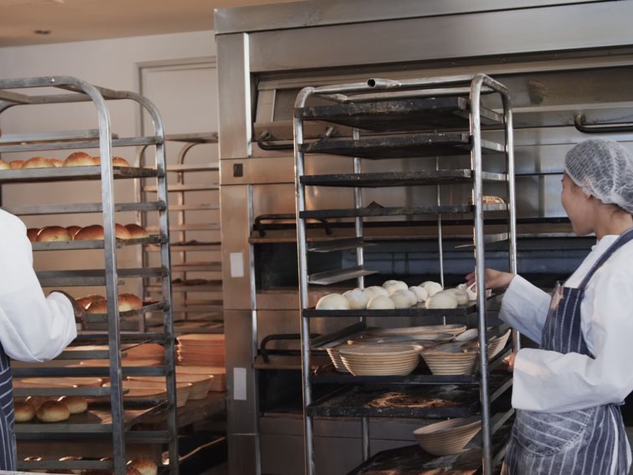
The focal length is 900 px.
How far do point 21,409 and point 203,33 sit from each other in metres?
3.69

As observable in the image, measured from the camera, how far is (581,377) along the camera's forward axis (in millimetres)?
2298

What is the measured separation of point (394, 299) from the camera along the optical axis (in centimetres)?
267

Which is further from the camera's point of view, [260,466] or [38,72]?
[38,72]

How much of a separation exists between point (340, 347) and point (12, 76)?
5.17 meters

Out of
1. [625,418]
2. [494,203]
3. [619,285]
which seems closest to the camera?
[619,285]

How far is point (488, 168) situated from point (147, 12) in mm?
2829

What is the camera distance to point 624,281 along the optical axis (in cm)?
228

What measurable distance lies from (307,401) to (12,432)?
84 centimetres

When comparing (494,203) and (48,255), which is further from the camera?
(48,255)

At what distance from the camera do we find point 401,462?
2.84 meters

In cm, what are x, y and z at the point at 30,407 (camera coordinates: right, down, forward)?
(-112, 67, 352)

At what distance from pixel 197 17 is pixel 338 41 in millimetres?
2513

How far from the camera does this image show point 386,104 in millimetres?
2552

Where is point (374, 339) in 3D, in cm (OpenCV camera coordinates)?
(19, 34, 299)

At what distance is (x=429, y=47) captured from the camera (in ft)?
12.1

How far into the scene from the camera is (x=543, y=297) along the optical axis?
269 cm

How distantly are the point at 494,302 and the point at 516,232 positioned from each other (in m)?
0.30

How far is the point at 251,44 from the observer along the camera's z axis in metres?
3.87

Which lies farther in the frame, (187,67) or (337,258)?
(187,67)

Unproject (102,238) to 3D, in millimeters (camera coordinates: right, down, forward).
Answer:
(-806, 5, 3365)

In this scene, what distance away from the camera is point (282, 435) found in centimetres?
387

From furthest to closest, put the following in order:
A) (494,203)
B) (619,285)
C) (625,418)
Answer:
(625,418), (494,203), (619,285)
